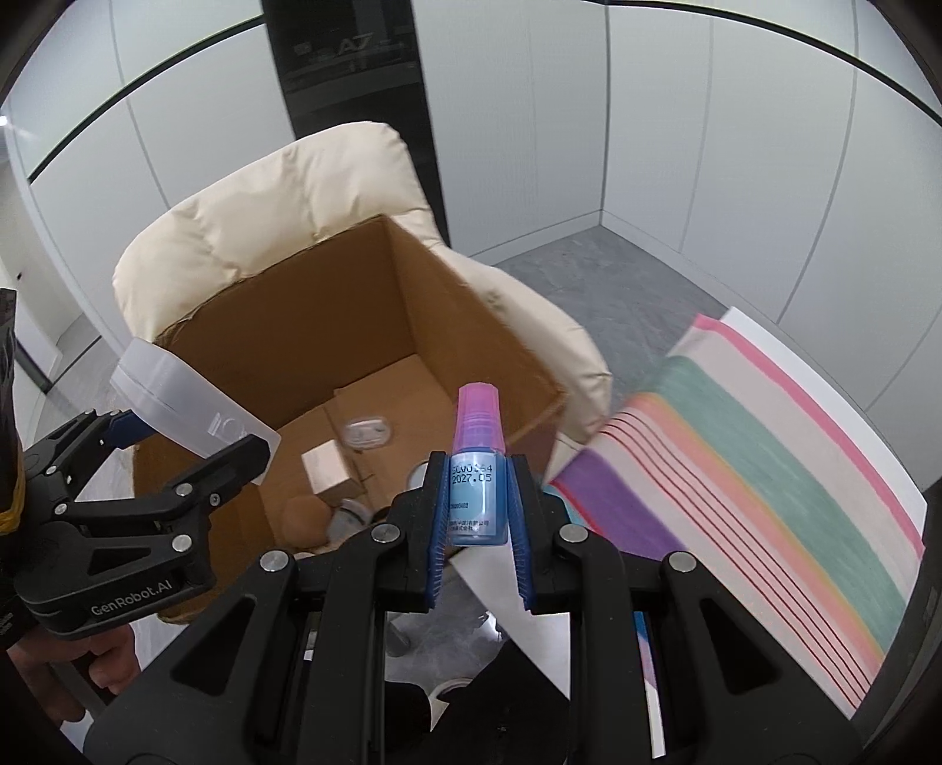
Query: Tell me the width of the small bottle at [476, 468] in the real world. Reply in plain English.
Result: The small bottle at [476, 468] is roughly 0.7 inches across.
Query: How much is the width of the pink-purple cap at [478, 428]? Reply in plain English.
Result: In reality, the pink-purple cap at [478, 428] is 0.6 inches wide.
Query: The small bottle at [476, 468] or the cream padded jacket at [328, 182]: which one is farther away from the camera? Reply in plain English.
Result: Between the small bottle at [476, 468] and the cream padded jacket at [328, 182], the more distant from the lens is the cream padded jacket.
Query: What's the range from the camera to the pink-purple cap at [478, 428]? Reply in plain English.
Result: In camera coordinates, the pink-purple cap at [478, 428] has a depth of 4.8 inches.
